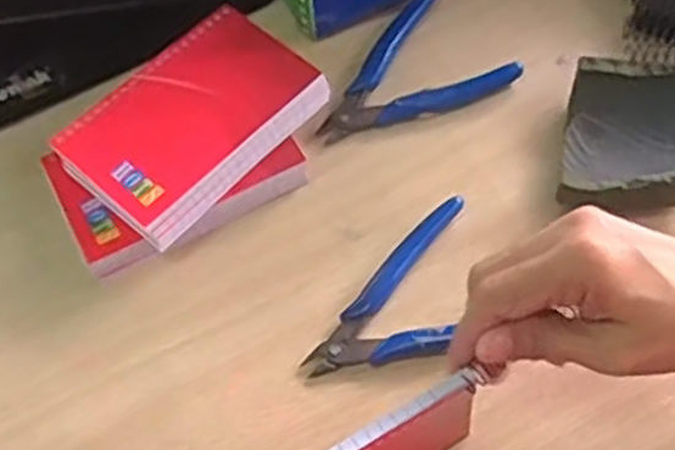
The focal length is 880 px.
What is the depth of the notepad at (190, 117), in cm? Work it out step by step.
Edge pixels: (100, 206), (277, 40)
Actual size ≈ 12.9 cm
Size in the image = √((277 − 100)² + (206 − 40)²) = 243 px
Distance = focal length × actual size / size in the image = 880 × 12.9 / 243 = 46.7 cm
